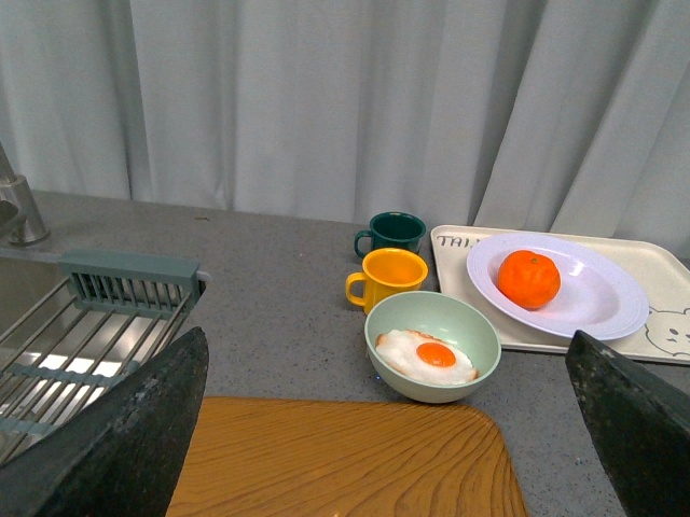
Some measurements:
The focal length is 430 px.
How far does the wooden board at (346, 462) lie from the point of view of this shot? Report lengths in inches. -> roughly 13.9 in
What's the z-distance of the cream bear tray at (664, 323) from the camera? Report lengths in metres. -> roughly 0.547 m
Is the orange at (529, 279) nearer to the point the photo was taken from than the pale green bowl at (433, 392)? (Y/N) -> N
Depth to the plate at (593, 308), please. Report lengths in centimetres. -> roughly 56.5 cm
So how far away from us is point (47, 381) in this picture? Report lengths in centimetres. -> roughly 50.4 cm
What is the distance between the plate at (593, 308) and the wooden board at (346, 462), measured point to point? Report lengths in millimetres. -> roughly 404 mm
